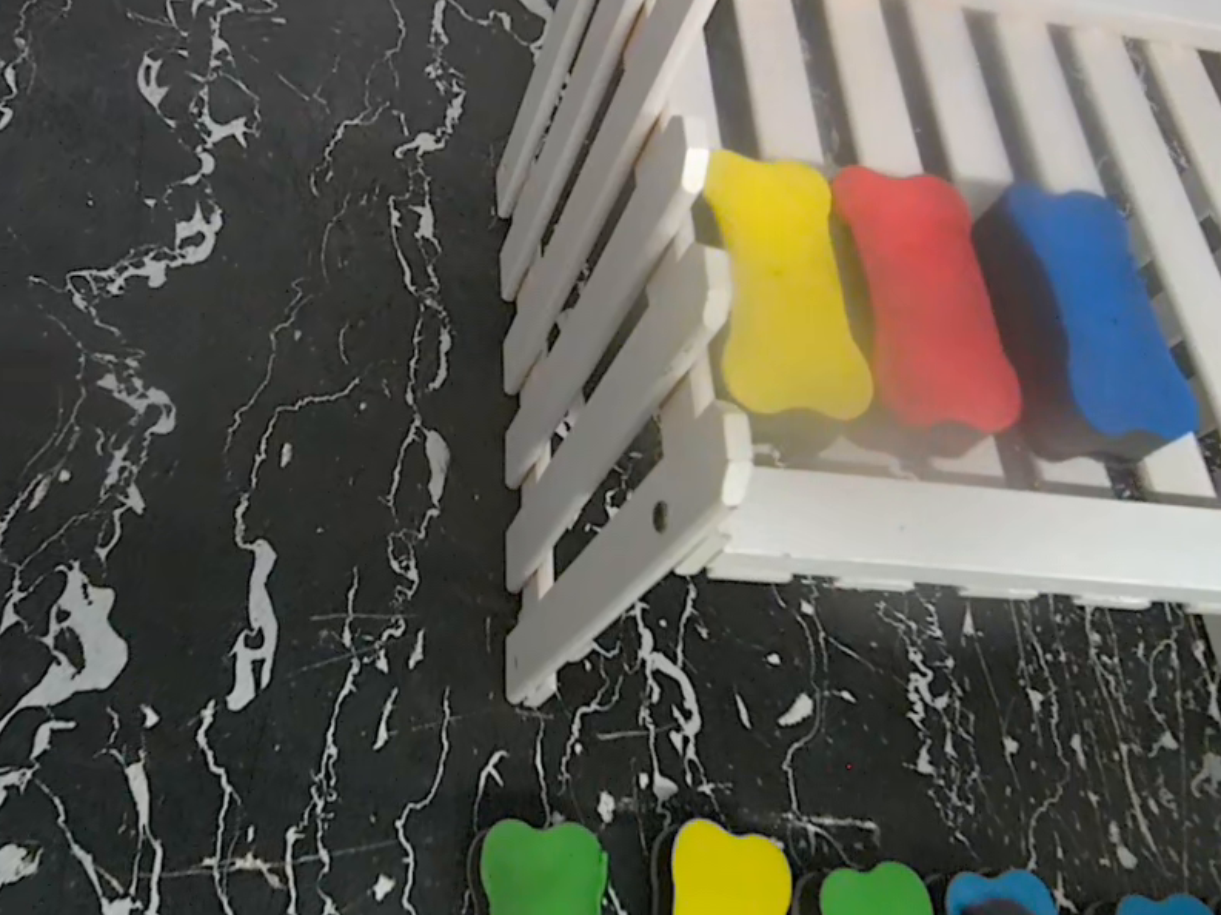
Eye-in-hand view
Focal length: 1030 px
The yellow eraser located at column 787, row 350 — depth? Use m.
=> About 0.238 metres from the camera.
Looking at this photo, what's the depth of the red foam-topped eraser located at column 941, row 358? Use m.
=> Somewhere near 0.244 metres.
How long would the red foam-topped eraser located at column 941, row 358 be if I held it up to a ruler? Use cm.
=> Looks like 6.5 centimetres.
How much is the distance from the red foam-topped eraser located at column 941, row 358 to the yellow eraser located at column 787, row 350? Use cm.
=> The distance is about 3.9 centimetres.
